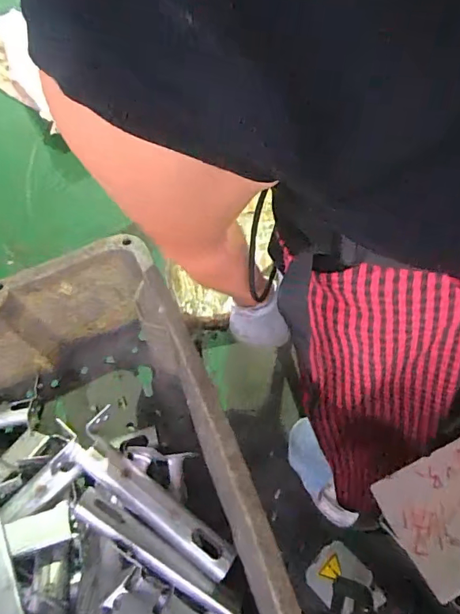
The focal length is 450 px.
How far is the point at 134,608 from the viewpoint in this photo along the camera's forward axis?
333 millimetres

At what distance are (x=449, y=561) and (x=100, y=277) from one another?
15.47 inches

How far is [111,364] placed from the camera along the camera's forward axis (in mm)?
534

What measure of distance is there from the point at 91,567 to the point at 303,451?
0.714 m

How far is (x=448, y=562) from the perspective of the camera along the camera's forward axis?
35.3cm

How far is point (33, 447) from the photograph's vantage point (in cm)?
46.0

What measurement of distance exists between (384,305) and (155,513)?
25.1cm

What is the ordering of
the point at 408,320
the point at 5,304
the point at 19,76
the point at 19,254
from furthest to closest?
the point at 19,76 → the point at 19,254 → the point at 5,304 → the point at 408,320

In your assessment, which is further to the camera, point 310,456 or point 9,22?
point 9,22

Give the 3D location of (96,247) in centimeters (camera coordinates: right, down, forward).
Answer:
(-12.9, -5.8, 44.3)

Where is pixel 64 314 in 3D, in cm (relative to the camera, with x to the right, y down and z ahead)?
(-17.5, 0.8, 48.6)

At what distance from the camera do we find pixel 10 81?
5.969ft

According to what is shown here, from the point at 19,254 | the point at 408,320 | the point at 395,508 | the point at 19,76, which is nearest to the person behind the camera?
the point at 408,320

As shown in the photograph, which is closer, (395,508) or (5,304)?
(395,508)

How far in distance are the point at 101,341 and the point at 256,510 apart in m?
0.299

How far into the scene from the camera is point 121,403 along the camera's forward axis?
1.681 feet

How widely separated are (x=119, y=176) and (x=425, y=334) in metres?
0.258

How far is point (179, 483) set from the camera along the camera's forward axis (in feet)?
1.414

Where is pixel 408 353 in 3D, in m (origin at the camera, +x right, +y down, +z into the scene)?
(0.150, 0.038, 0.375)

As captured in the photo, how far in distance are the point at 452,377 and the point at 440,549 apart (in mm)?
138

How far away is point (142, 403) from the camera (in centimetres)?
50.7

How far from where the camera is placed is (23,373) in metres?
0.509

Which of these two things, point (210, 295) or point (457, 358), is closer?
point (457, 358)
